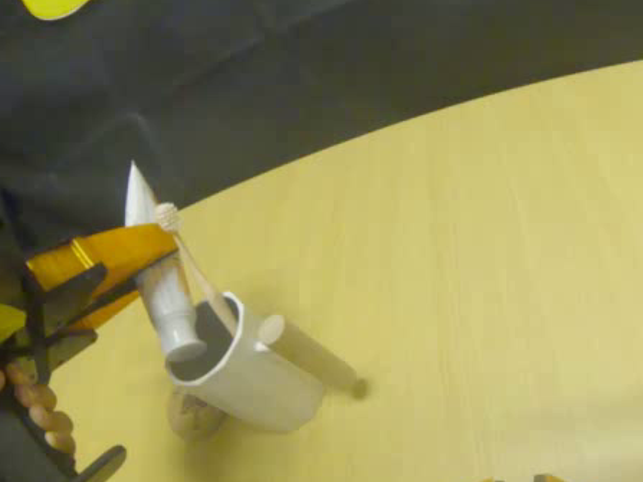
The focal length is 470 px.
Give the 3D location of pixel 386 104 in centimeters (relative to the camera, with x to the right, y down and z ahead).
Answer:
(8.1, -22.0, 63.4)

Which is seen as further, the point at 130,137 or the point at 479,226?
the point at 130,137

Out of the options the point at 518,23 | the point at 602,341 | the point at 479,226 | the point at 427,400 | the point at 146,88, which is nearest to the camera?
the point at 602,341

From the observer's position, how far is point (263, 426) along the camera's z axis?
0.344 meters

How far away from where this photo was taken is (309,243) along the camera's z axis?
1.680 feet

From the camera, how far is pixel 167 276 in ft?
0.933

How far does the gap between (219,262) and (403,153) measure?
10.89 inches

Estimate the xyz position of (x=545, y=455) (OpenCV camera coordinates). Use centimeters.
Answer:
(12.5, 15.0, 22.7)

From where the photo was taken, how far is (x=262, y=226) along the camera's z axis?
1.945ft

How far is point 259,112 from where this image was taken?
2.303 feet

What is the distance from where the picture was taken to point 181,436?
407mm

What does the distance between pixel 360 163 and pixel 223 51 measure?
30.4 centimetres

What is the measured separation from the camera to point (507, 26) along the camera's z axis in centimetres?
50.1

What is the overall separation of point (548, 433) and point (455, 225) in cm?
23.7

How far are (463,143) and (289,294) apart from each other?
274mm

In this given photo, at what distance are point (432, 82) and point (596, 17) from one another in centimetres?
24.2

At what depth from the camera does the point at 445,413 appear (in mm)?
288

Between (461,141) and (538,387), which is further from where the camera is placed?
(461,141)

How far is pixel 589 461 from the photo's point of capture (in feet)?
0.685

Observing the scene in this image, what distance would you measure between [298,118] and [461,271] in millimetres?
430

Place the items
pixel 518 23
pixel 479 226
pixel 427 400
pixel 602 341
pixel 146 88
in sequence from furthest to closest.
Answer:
pixel 146 88 → pixel 518 23 → pixel 479 226 → pixel 427 400 → pixel 602 341

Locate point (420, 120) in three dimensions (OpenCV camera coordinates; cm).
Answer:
(12.6, -18.8, 60.3)
